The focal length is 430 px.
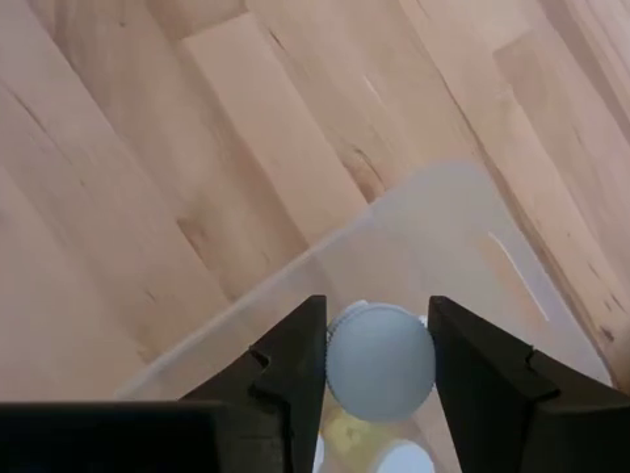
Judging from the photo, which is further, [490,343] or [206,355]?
[206,355]

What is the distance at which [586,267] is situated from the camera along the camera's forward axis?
288mm

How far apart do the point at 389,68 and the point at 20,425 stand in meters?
0.261

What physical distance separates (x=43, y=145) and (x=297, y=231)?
12.2 cm

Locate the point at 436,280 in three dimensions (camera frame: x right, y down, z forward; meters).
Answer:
(0.073, 0.026, 0.250)

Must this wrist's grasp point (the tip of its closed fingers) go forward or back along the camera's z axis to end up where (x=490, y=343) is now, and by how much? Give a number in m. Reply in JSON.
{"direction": "back", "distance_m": 0.033}

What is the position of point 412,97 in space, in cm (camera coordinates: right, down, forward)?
(6.1, -8.6, 26.0)

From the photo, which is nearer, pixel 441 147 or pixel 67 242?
pixel 67 242

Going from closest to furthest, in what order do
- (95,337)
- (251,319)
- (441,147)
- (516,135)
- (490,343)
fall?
(490,343) → (95,337) → (251,319) → (441,147) → (516,135)

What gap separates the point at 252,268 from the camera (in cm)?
21.8

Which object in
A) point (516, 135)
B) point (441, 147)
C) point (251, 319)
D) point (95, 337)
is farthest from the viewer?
point (516, 135)

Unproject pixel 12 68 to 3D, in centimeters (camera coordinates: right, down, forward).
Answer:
(-13.5, -7.5, 19.7)

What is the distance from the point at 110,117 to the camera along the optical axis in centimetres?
20.7

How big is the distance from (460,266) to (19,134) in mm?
237

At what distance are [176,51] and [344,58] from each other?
0.306ft

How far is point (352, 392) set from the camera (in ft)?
0.310

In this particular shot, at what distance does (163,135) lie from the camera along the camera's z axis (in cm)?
21.3

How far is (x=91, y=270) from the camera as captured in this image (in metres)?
0.196

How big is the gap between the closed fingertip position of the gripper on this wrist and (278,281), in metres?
0.119

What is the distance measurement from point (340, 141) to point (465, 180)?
8.6cm

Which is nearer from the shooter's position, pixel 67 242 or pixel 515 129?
pixel 67 242

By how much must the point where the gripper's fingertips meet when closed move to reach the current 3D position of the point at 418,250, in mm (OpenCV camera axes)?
(44, -11, 141)

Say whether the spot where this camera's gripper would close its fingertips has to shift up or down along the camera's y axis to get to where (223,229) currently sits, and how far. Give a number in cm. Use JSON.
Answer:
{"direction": "up", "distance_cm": 2.3}

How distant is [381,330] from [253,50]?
19.0 centimetres

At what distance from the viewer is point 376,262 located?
0.786ft

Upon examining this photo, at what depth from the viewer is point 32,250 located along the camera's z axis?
190 mm

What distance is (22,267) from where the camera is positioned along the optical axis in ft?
0.618
